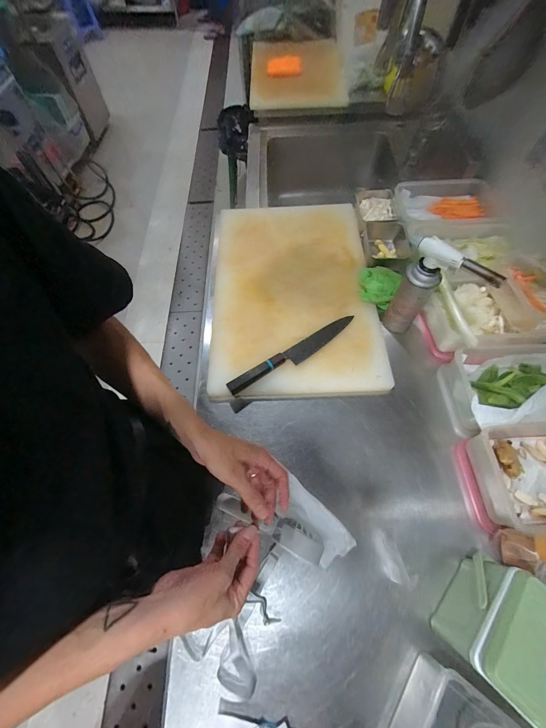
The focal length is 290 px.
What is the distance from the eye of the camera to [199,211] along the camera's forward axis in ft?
6.81

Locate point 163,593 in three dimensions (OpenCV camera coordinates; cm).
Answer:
(-12.1, 25.4, 31.7)

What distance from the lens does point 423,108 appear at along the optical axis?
1036 mm

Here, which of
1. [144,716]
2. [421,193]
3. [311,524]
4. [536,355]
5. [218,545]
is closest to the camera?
[218,545]

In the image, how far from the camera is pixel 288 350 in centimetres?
62.6

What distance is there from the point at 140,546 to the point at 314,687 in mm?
342

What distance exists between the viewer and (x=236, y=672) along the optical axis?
0.42m

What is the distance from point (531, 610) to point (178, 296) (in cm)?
181.7

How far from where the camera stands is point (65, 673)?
266mm

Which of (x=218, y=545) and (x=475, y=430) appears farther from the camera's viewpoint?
(x=475, y=430)

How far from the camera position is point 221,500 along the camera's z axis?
1.622 feet

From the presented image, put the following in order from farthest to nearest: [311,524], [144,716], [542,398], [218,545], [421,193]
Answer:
[144,716] > [421,193] > [542,398] > [311,524] > [218,545]

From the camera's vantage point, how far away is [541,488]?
50.1cm

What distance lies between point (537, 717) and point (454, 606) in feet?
0.38

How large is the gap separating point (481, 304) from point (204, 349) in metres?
1.27

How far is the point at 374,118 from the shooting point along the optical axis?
47.34 inches

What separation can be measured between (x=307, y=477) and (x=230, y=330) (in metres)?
0.36

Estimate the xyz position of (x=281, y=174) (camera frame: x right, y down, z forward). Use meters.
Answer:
(0.040, -0.866, 1.311)

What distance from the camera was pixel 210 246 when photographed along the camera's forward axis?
1.91 metres

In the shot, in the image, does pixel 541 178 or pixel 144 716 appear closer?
pixel 541 178

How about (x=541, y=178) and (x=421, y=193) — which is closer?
(x=541, y=178)

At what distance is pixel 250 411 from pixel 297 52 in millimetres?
1545

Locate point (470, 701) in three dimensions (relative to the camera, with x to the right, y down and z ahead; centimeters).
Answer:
(27.9, 47.7, 40.5)
